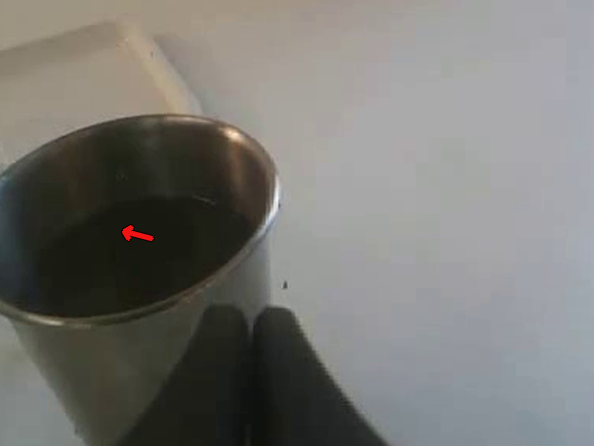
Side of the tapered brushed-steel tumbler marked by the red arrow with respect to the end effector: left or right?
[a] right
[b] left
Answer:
[b]
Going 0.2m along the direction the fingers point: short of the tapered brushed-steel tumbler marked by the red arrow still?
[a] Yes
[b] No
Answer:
[b]
